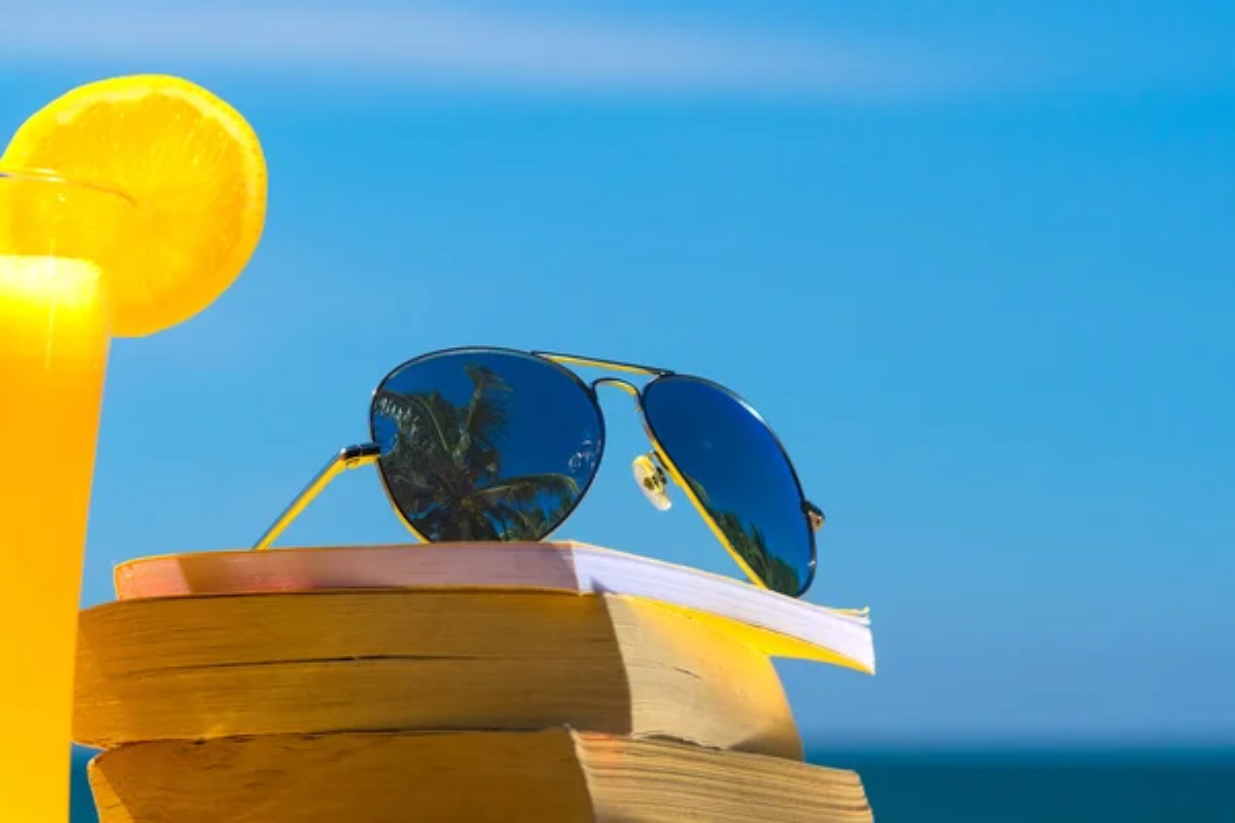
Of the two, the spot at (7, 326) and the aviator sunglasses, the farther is the aviator sunglasses.
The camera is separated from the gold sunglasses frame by 79.5 centimetres.
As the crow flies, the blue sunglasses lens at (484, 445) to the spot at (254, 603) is 10.4 centimetres.
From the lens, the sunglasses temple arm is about 73.9 centimetres away.
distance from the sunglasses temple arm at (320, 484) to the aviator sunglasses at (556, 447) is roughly 6.7 centimetres
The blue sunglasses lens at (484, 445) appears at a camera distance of 74.7 centimetres.
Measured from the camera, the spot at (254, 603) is 66.2 centimetres away.
